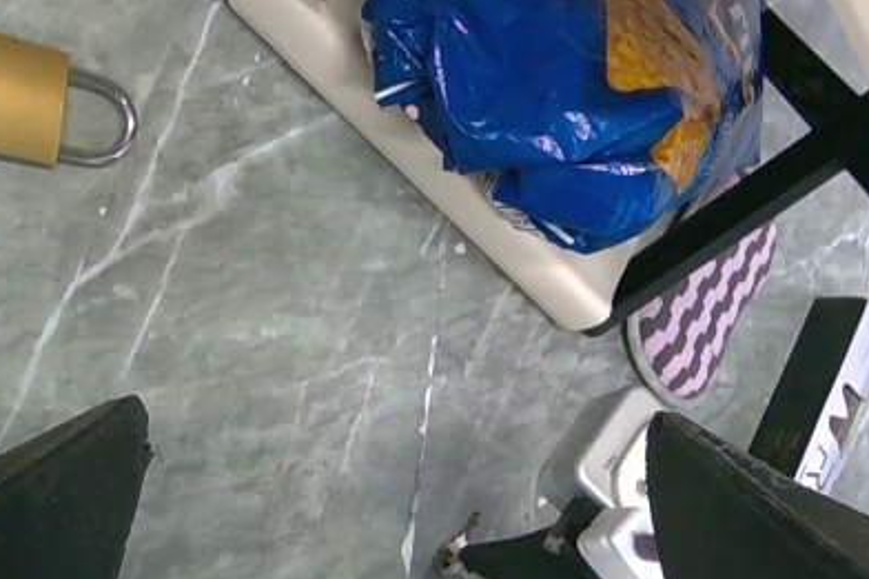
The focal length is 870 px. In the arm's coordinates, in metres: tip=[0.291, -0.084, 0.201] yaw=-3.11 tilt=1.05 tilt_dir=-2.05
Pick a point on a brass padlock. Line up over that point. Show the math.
Brass padlock: pixel (12, 89)
Spot straight below the gripper: (59, 361)
Gap right in the picture ≈ -0.020 m
Gap up in the picture ≈ 0.087 m
Picture right, in the arm's axes = (cos(yaw), sin(yaw)) = (cos(-3.11), sin(-3.11)) = (-1.000, -0.032)
Picture up, in the arm's axes = (-sin(yaw), cos(yaw)) = (0.032, -1.000)
Move = gap right · picture right + gap up · picture up = -0.020 · (-1.000, -0.032) + 0.087 · (0.032, -1.000) = (0.023, -0.086) m
New position = tip + move = (0.291, -0.084) + (0.023, -0.086) = (0.314, -0.170) m
Length of the move = √(0.023² + (-0.086)²) = 0.089 m
Already lined up (within 0.02 m)? 0.089 ≥ 0.02, so no
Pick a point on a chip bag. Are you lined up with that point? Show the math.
Chip bag: pixel (568, 38)
Spot straight below the gripper: (59, 361)
Gap right in the picture ≈ 0.136 m
Gap up in the picture ≈ 0.112 m
Picture right, in the arm's axes = (cos(yaw), sin(yaw)) = (cos(-3.11), sin(-3.11)) = (-1.000, -0.032)
Picture up, in the arm's axes = (-sin(yaw), cos(yaw)) = (0.032, -1.000)
Move = gap right · picture right + gap up · picture up = 0.136 · (-1.000, -0.032) + 0.112 · (0.032, -1.000) = (-0.132, -0.116) m
New position = tip + move = (0.291, -0.084) + (-0.132, -0.116) = (0.159, -0.200) m
Length of the move = √((-0.132)² + (-0.116)²) = 0.176 m
Lined up (within 0.02 m)? 0.176 ≥ 0.02, so no
